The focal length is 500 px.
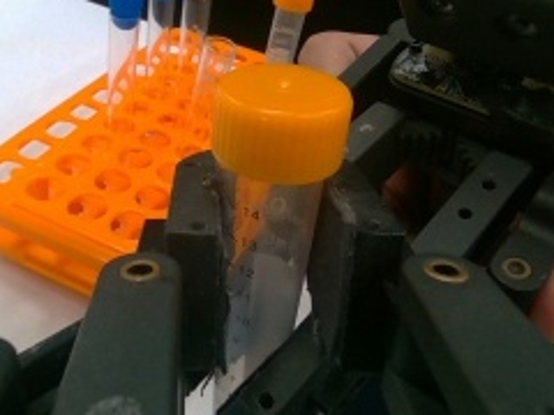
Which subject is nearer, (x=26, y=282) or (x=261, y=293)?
(x=261, y=293)

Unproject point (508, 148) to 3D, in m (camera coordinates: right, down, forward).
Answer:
(0.058, -0.015, 0.135)

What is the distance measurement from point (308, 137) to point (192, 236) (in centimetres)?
2.3

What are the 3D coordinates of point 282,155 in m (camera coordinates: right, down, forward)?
(0.001, -0.008, 0.077)

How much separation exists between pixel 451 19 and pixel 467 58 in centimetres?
1.5

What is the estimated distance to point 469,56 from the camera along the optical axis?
141 millimetres

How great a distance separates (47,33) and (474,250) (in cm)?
44.1

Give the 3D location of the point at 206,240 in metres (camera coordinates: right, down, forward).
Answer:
(-0.011, 0.005, 0.078)

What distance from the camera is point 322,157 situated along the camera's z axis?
0.262 ft

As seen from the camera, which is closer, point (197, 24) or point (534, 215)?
point (534, 215)

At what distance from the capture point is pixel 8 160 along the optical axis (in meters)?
0.227

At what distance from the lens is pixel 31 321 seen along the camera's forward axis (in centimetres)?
22.0

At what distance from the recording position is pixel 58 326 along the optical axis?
223 millimetres

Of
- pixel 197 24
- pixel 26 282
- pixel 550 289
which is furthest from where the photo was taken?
pixel 197 24

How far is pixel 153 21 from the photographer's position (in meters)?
0.278

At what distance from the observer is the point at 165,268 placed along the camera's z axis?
0.239ft

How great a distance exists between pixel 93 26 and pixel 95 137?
262 mm

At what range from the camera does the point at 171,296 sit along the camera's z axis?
67 millimetres

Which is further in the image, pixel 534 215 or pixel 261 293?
pixel 534 215

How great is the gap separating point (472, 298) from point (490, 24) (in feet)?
0.276

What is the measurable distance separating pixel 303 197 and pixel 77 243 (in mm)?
152

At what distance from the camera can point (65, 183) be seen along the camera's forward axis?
226 millimetres

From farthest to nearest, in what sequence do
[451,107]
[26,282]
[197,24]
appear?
1. [197,24]
2. [26,282]
3. [451,107]
